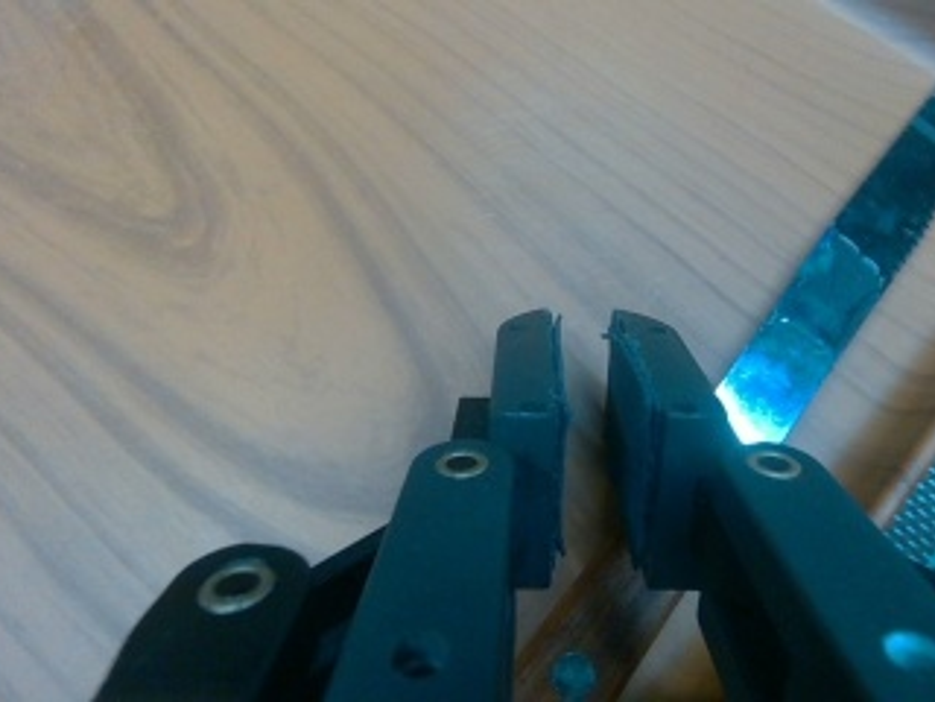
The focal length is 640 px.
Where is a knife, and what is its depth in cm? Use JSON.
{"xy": [842, 279], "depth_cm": 11.8}
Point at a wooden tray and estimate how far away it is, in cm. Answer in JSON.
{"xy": [255, 197], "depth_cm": 12.5}
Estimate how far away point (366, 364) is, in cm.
11.3
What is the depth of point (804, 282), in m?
0.118
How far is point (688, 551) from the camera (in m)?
0.079
